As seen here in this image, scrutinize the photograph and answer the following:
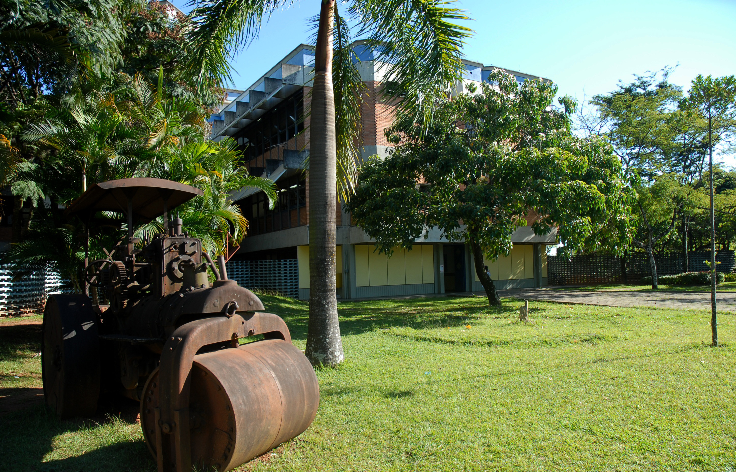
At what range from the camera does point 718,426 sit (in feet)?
14.3

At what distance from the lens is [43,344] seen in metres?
5.68

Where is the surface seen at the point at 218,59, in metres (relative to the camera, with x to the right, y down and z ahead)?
(-2.51, -2.97, 8.16)

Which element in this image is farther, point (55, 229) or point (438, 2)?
point (55, 229)

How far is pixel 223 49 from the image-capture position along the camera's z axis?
8203 millimetres

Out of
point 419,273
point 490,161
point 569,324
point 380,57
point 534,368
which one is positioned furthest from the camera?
point 419,273

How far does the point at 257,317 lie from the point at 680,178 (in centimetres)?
2761

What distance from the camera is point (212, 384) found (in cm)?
343

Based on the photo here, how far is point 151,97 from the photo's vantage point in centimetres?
1118

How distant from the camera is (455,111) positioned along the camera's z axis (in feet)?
46.8

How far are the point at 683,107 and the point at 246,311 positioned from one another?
342 inches

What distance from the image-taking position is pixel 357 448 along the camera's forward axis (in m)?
4.27

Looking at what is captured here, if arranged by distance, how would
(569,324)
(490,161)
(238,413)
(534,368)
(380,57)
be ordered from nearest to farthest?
(238,413)
(534,368)
(380,57)
(569,324)
(490,161)

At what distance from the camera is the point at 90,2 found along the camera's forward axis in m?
10.4

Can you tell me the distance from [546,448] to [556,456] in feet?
0.51

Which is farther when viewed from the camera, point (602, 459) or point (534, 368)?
point (534, 368)

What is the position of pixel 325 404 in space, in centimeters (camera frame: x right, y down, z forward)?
(-48, 192, 552)

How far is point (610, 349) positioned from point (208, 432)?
6764 mm

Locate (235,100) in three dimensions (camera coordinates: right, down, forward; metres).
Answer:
(-7.62, -7.80, 27.97)

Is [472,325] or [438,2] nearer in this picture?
[438,2]

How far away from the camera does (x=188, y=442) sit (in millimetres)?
3371

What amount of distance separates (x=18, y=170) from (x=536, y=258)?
2387 centimetres

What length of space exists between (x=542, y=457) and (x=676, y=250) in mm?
33262
